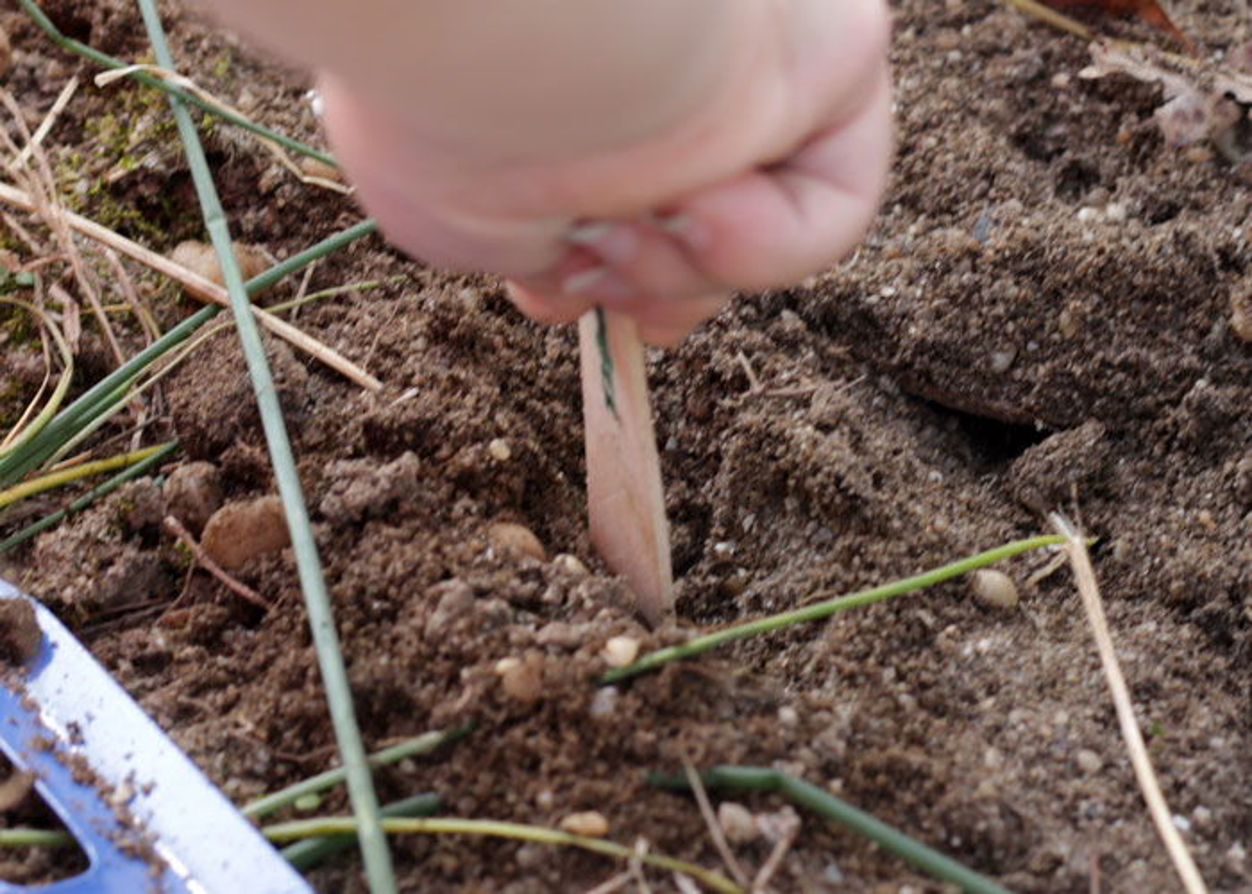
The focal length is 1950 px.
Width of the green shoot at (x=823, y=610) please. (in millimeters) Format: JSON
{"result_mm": 3}
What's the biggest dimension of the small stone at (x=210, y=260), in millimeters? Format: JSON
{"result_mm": 23}
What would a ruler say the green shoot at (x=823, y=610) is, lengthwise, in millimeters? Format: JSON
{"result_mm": 89}
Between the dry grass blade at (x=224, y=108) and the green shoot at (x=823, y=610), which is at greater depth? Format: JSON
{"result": "dry grass blade"}
